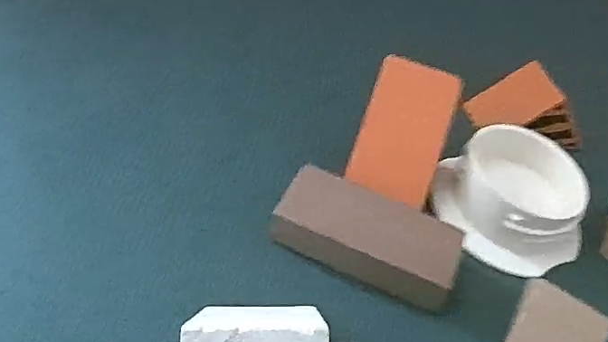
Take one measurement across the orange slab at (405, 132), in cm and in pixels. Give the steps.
True size ≈ 2.9 cm
Endpoints: (363, 118), (444, 145)
Apparent size = √((444 − 363)² + (145 − 118)²) = 85 px
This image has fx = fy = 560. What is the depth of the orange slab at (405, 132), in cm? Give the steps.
Distance = focal length × true size / apparent size = 560 × 2.9 / 85 = 19.1 cm
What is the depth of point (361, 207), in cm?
16.5
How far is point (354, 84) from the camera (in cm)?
23.9
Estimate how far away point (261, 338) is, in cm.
9.8
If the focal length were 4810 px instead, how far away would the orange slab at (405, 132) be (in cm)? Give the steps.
Distance = focal length × true size / apparent size = 4810 × 2.9 / 85 = 164.1 cm
